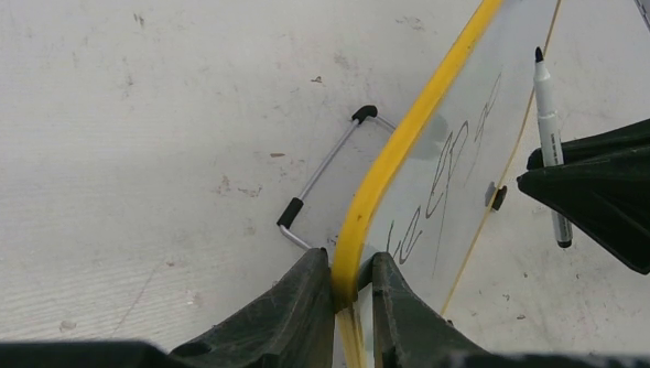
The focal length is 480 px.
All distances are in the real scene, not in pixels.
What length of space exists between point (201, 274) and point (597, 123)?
543 millimetres

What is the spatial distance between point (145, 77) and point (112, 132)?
5.5cm

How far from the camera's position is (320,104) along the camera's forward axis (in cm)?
44.5

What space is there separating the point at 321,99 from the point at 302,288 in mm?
356

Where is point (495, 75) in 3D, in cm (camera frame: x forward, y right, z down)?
(21.3, 7.8, -4.9)

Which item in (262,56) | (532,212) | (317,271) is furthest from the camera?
(532,212)

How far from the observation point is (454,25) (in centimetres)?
56.5

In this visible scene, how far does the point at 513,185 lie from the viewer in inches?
19.87

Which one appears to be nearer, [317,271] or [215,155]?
[317,271]

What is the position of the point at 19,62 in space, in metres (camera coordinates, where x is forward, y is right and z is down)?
(0.359, -0.215, -0.086)

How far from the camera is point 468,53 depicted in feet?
0.523

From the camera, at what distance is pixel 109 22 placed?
39.7 centimetres

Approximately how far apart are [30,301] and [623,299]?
0.561 metres

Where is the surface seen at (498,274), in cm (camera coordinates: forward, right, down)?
(45.1, 17.1, 8.9)

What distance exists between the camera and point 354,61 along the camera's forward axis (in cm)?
48.1

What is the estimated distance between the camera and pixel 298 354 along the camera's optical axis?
77mm

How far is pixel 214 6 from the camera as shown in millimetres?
441

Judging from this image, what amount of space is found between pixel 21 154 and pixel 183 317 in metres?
0.153

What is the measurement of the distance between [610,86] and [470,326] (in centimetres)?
45.7

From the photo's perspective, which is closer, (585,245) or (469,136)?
(469,136)

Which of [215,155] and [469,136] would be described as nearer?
[469,136]

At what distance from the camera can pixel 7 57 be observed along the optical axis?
14.04 inches

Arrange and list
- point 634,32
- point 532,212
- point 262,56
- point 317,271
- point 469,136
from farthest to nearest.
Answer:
point 634,32 > point 532,212 > point 262,56 > point 469,136 > point 317,271
